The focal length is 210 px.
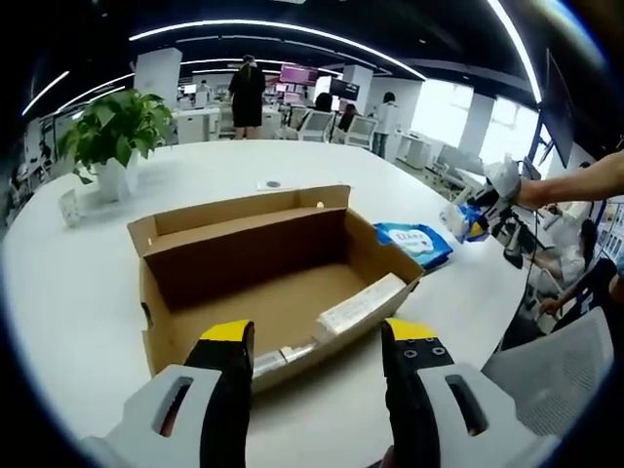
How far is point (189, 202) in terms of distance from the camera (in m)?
0.408

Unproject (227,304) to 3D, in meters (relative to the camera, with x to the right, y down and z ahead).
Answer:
(-0.118, 0.093, 0.233)

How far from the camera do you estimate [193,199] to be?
41.9 cm

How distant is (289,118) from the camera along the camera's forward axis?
10.527 ft

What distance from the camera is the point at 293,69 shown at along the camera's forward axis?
100.05 inches

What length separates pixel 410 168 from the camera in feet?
13.399

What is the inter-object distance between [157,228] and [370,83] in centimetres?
715.4

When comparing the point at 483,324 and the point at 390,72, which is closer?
the point at 483,324

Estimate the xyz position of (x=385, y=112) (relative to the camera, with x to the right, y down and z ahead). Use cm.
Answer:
(114.4, -207.6, 301.4)

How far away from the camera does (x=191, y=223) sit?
31.1cm

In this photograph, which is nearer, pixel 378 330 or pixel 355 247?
pixel 378 330

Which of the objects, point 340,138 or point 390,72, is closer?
point 340,138

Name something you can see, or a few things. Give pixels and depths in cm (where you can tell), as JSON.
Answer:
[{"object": "potted plant", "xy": [107, 132]}, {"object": "tissue pack", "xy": [458, 219], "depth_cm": 36.7}, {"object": "white card", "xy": [359, 304], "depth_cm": 20.1}, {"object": "white table", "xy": [68, 283]}, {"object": "small white cup", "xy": [68, 207]}, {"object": "open brown shoe box", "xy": [263, 268], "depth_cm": 27.4}]

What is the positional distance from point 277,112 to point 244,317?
3229 millimetres

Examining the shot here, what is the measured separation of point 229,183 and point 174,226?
0.820ft

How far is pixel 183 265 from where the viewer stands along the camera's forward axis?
195 mm

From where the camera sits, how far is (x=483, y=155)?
323.7cm

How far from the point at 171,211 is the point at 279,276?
0.220 metres
